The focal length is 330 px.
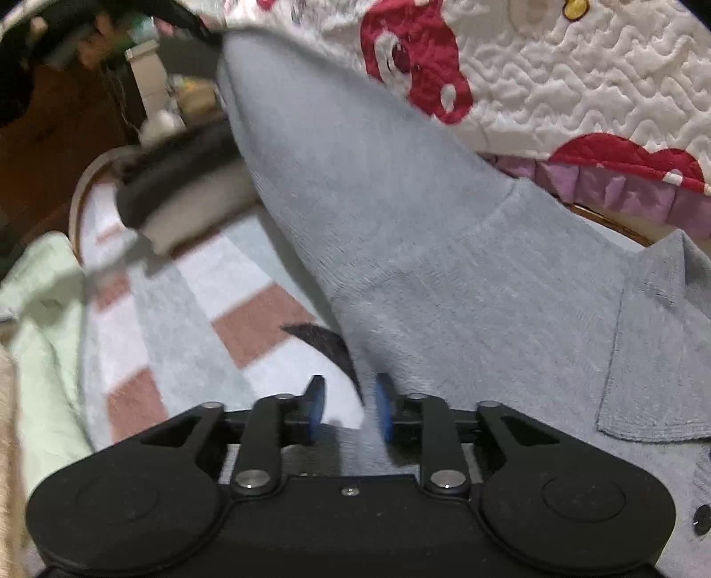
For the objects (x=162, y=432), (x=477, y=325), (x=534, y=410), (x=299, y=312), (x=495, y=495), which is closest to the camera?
(x=495, y=495)

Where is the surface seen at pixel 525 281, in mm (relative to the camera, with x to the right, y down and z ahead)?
(121, -19, 207)

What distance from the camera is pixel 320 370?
214 millimetres

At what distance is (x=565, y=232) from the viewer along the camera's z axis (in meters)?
0.23

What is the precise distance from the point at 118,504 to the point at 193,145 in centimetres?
37.3

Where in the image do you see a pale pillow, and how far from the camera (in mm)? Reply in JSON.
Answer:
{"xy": [196, 222], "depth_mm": 358}

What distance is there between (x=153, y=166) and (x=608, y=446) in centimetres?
45.0

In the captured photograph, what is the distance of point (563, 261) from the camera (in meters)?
0.22

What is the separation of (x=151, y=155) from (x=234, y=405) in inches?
11.27

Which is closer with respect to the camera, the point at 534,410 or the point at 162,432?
the point at 162,432

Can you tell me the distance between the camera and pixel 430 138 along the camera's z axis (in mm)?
247

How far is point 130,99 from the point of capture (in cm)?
63.7

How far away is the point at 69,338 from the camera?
10.61 inches

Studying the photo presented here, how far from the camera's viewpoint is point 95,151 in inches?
19.71

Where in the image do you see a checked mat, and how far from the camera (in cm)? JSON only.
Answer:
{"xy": [200, 320], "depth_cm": 26.9}

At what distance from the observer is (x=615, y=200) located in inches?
10.42

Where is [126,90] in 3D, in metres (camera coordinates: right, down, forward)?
(-0.618, -0.602, 0.617)

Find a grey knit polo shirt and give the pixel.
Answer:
(445, 267)

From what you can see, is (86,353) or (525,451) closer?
(525,451)

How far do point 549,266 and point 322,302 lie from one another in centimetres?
17.9
